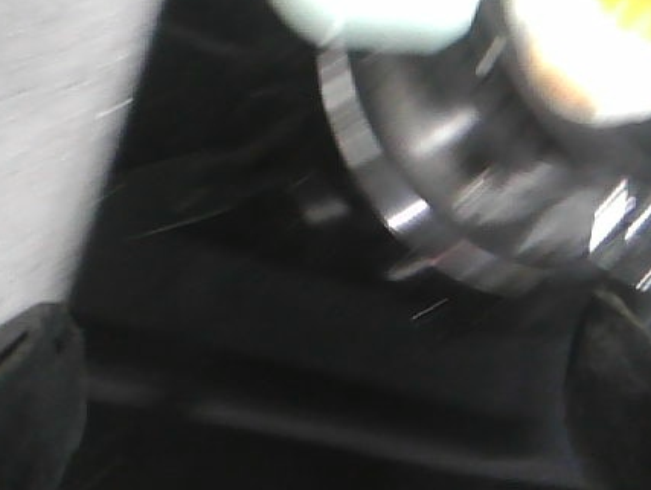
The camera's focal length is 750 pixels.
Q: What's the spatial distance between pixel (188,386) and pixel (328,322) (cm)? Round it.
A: 5 cm
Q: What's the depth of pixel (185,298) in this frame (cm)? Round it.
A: I'd say 25 cm.
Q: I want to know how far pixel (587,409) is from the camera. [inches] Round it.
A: Around 4 in.
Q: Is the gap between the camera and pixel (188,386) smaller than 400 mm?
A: yes
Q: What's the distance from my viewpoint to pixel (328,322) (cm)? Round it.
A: That's 27 cm.
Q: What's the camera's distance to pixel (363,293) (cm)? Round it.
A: Estimated at 28 cm.
